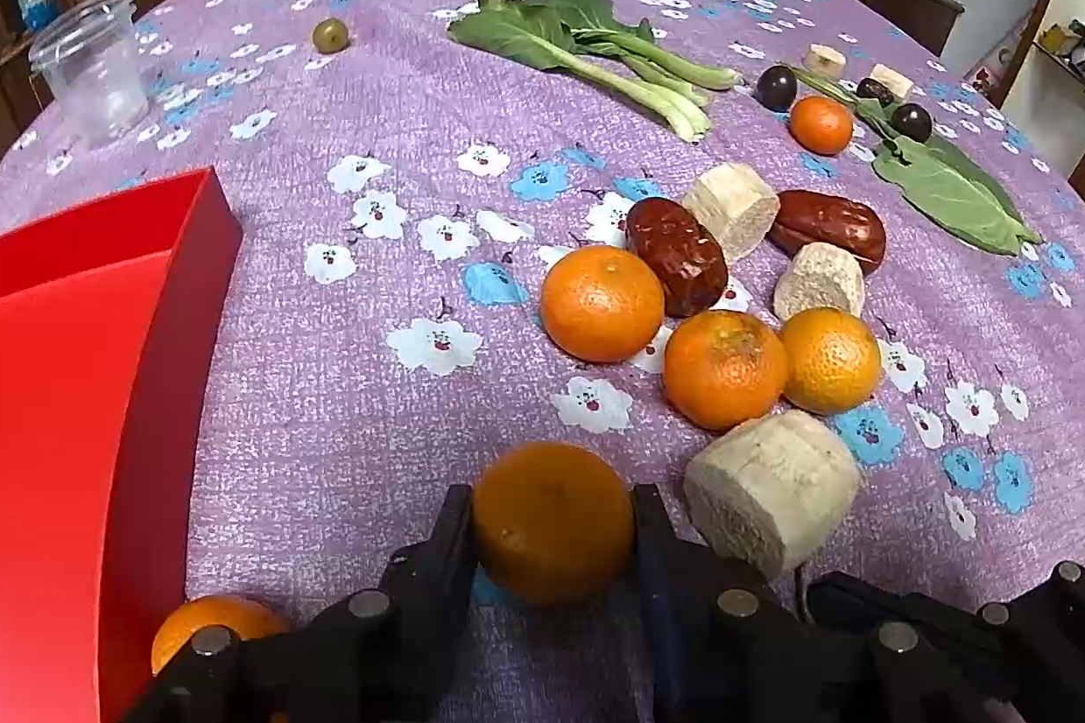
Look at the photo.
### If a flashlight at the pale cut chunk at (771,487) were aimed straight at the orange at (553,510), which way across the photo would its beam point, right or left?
left

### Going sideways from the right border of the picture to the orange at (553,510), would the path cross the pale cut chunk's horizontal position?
yes

